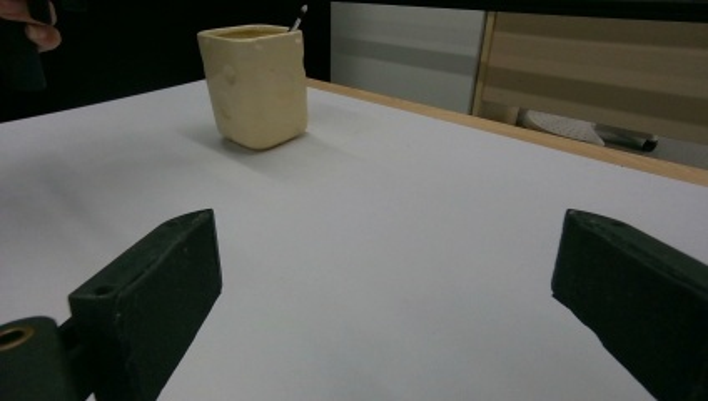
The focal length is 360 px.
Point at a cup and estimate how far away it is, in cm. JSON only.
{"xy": [251, 54], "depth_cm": 32.3}
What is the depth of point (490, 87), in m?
1.428
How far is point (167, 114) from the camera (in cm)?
48.0
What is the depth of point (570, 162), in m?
0.352
